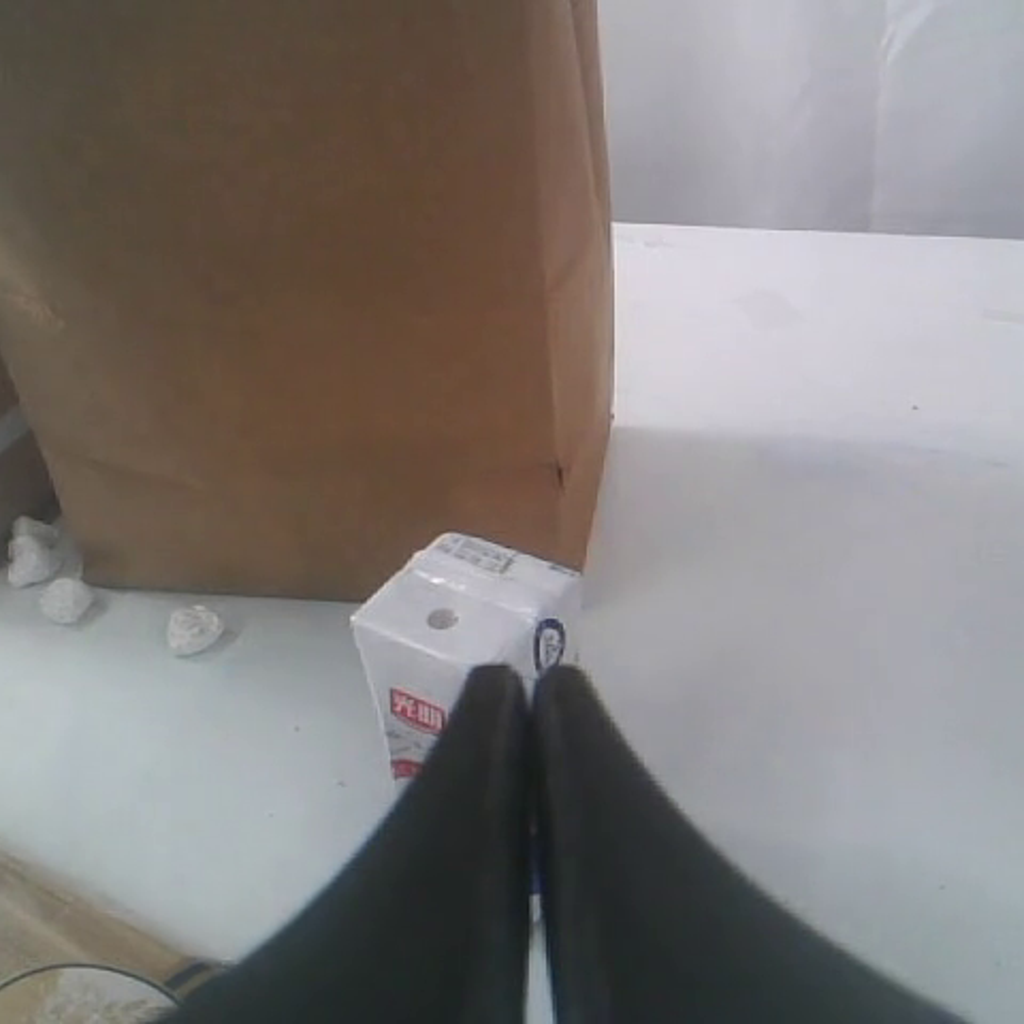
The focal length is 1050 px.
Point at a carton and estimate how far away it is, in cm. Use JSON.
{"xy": [451, 643], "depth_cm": 26.4}
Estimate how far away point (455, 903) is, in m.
0.07
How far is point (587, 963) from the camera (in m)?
0.07
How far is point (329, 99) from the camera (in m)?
0.29
